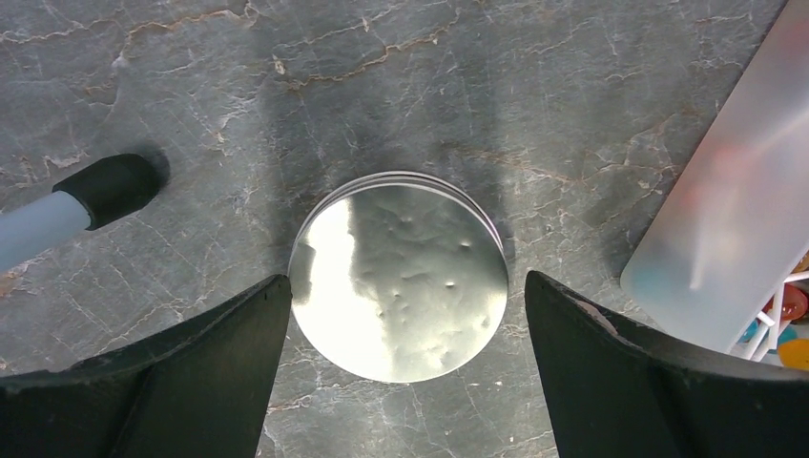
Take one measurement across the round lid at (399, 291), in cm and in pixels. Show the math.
Real size ≈ 8.5 cm
Edges: (388, 172), (409, 383)
Apparent size = √((409 - 388)² + (383 - 172)²) = 212 px
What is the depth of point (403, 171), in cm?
15.0
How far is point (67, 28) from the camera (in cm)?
13.5
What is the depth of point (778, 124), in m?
0.120
